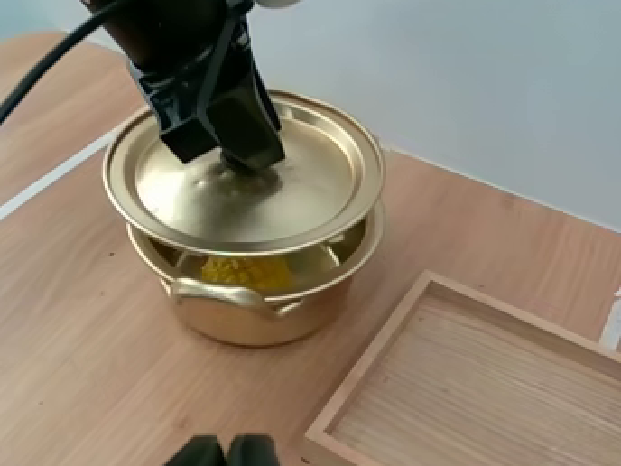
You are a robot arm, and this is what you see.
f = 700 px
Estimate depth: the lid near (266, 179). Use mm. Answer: 429
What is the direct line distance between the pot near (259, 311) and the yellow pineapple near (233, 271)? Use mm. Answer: 30
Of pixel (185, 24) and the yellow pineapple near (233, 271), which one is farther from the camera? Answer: yellow pineapple near (233, 271)
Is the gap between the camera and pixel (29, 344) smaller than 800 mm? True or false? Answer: True
